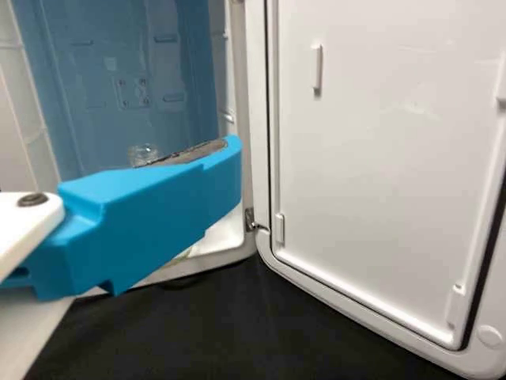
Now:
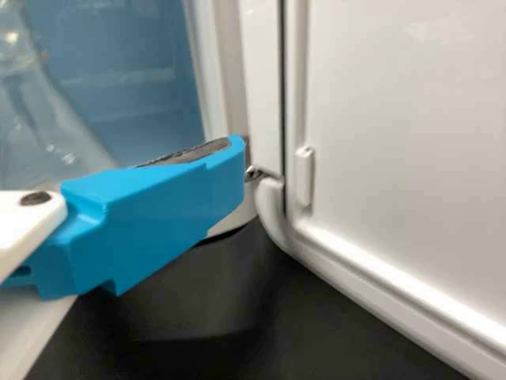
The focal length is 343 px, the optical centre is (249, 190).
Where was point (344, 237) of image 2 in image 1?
[300, 257]
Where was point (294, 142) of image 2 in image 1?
[275, 209]
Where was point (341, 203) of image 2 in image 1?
[297, 240]
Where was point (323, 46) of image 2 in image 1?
[285, 173]
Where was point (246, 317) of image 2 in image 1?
[251, 300]
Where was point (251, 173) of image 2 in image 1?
[254, 227]
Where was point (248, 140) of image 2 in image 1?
[253, 208]
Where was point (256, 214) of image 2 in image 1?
[256, 251]
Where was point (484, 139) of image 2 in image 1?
[341, 212]
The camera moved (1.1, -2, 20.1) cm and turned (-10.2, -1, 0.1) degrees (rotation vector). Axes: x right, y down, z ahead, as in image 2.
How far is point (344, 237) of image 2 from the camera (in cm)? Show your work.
Same point in image 1: (300, 257)
Lens distortion: small
With the camera's turn undone = (300, 257) rotated by (10.2, 1, -0.1) degrees = (305, 195)
Parallax in y = 195 − 237 = -42 px
Pixels from centre = 195 − 190 = 5 px
Depth = (focal length × move down − pixels from centre × move ahead) / parallax = (343 × (-2) − 5 × 20.1) / (-42) = (-686 − 100.5) / (-42) = -786.5 / (-42) = 18.7 cm
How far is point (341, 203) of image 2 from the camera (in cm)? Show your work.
Same point in image 1: (297, 240)
Lens distortion: small
With the camera's turn undone = (297, 240) rotated by (10.2, 1, -0.1) degrees = (303, 179)
Parallax in x = 303 − 341 = -38 px
Pixels from centre = 303 − 249 = 54 px
Depth = (focal length × move right − pixels from centre × move ahead) / parallax = (343 × 1.1 − 54 × 20.1) / (-38) = (377.3 − 1085.4) / (-38) = -708.1 / (-38) = 18.6 cm
